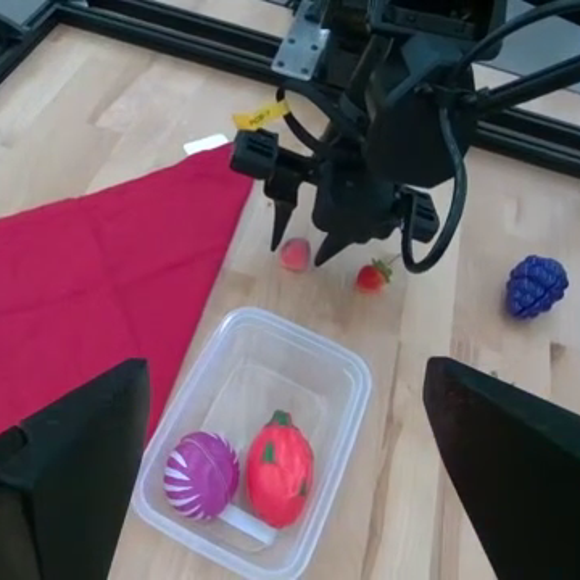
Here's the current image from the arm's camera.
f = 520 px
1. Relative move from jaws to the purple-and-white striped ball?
left by 0.038 meters, down by 0.167 meters, forward by 0.185 meters
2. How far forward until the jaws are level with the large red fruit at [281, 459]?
0.195 meters
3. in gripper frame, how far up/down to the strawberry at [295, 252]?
down by 0.077 meters
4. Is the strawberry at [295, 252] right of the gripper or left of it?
right
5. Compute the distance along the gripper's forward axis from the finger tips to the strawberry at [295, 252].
0.390 meters
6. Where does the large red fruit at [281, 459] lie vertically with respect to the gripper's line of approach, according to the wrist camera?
down by 0.168 meters
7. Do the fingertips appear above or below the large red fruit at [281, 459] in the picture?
above
